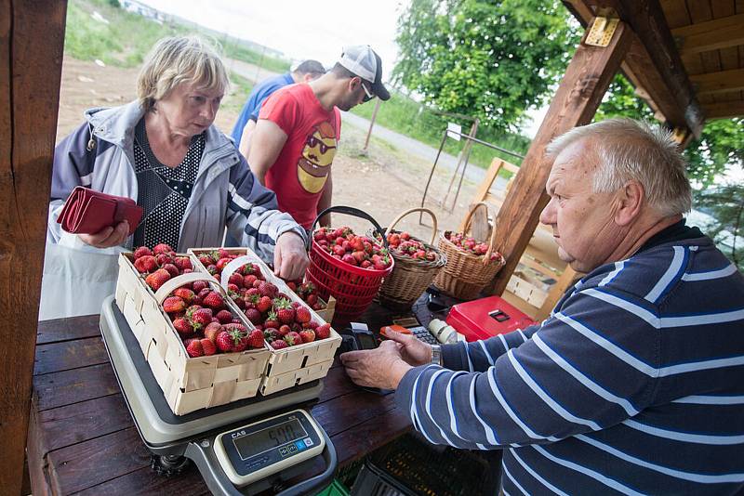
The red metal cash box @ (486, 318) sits 60.7 in from the camera.
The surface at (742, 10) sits 75.1 in from the camera.
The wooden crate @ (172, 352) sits 30.2 in from the camera.
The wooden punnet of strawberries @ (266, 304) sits 37.1 in from the camera.
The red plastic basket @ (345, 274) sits 48.2 in from the camera.
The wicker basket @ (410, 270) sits 56.6 in from the camera.
